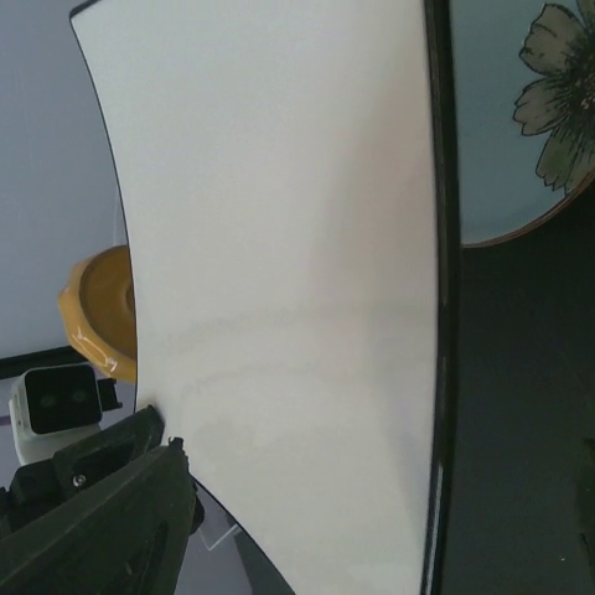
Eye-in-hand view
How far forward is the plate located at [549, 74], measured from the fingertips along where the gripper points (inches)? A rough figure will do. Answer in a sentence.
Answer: Depth-wise, along the approach, the plate located at [549, 74] lies in front of the fingers by 7 in.
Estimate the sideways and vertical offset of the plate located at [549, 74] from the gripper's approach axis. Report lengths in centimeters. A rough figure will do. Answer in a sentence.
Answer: The sideways and vertical offset from the gripper's axis to the plate located at [549, 74] is 8 cm right and 7 cm up.
